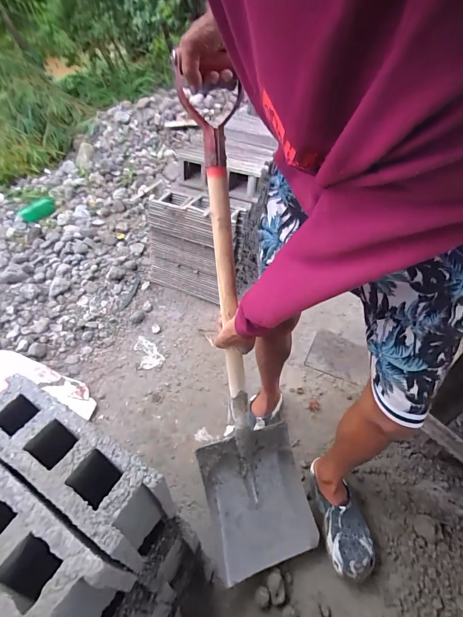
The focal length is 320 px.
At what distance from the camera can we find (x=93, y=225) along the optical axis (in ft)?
6.364

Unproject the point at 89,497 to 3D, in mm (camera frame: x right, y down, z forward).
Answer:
(-227, 303, 516)

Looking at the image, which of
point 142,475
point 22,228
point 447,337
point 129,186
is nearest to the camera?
point 447,337

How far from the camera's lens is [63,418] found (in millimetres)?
597

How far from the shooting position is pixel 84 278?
61.46 inches

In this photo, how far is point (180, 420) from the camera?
102.9 cm

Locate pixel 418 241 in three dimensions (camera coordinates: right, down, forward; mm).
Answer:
(117, -42, 201)

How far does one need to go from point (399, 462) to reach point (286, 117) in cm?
102.8

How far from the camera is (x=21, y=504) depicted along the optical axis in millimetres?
505

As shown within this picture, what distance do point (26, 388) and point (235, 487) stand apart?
51.7cm

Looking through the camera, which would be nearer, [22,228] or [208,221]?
[208,221]

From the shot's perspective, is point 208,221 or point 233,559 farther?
point 208,221

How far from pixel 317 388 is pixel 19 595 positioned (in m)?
0.905

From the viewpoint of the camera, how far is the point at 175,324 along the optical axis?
1317 millimetres

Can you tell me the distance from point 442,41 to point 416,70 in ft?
0.038

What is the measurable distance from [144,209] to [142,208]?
21 millimetres

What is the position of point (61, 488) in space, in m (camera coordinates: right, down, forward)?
(-0.270, 0.285, 0.510)

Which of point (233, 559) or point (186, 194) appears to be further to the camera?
point (186, 194)

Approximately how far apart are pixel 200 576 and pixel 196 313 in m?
0.862

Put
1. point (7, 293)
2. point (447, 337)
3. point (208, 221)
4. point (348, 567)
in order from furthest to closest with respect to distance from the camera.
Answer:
point (7, 293) > point (208, 221) > point (348, 567) > point (447, 337)

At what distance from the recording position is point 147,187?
2.196 m

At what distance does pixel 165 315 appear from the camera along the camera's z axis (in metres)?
1.358

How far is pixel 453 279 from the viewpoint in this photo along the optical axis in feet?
1.367
